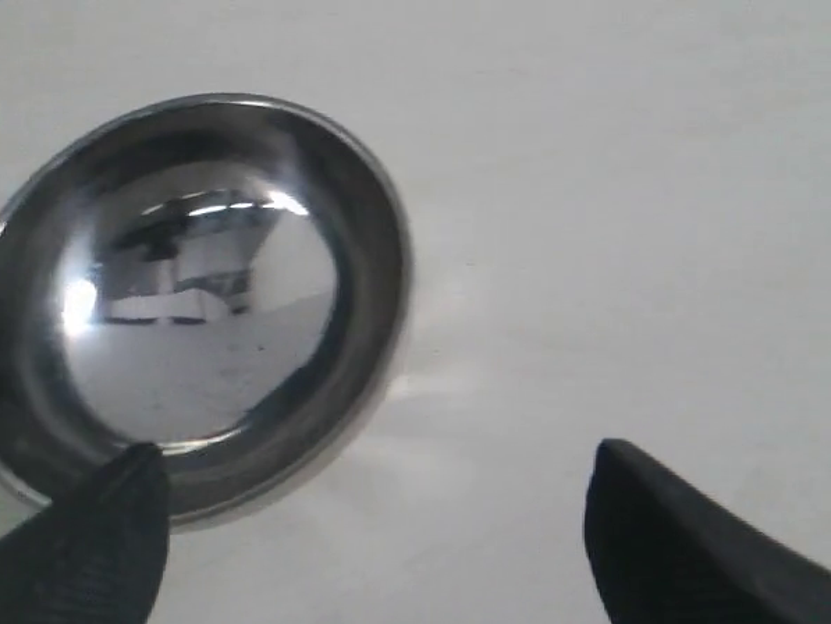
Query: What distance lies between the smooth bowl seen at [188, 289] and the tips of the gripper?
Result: 5.1 inches
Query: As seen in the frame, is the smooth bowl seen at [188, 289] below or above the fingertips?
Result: above
